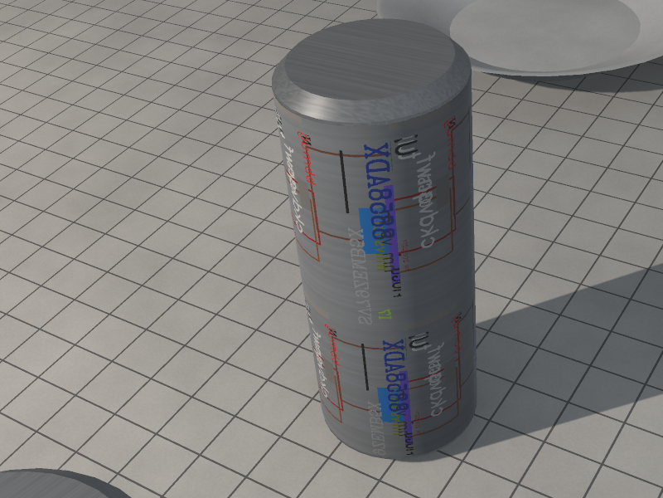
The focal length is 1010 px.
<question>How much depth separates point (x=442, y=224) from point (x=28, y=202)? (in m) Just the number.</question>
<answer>0.198</answer>
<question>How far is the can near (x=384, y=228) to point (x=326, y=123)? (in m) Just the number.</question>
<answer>0.034</answer>
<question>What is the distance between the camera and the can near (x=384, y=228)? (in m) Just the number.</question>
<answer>0.268</answer>
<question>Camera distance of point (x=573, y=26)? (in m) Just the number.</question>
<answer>0.546</answer>
